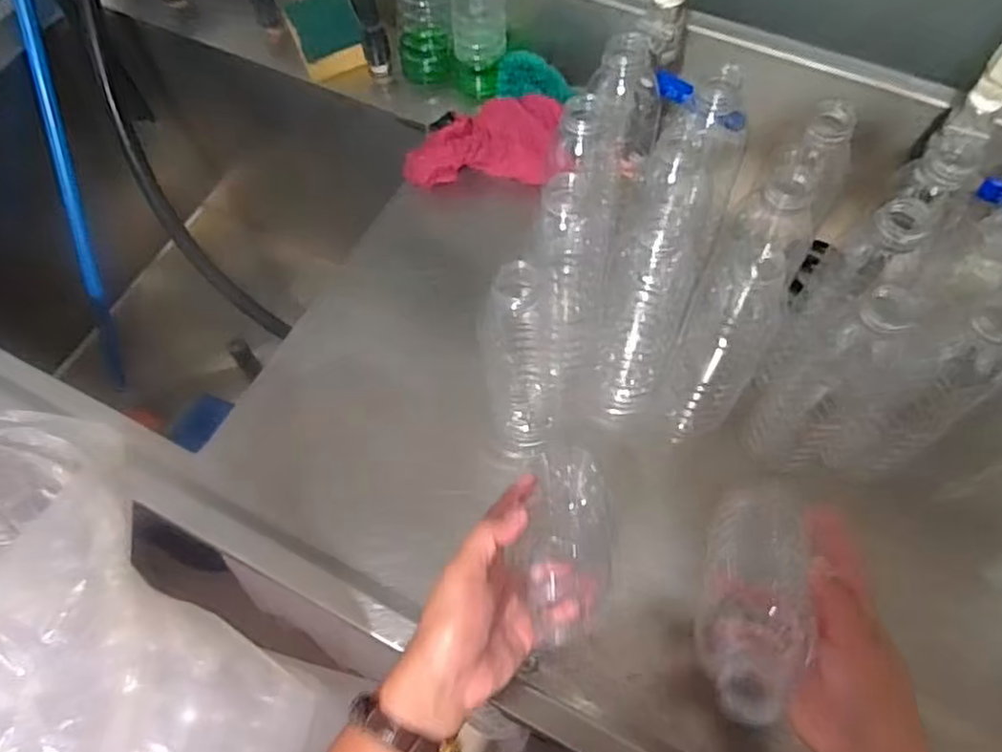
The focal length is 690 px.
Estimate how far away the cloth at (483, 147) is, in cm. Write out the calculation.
Opposite edges: (405, 157), (554, 155)
Actual span ≈ 15.0 cm
Span in pixels = √((554 - 405)² + (157 - 155)²) = 149 px
Distance from the camera = focal length × actual span / span in pixels = 690 × 15.0 / 149 = 69.5 cm
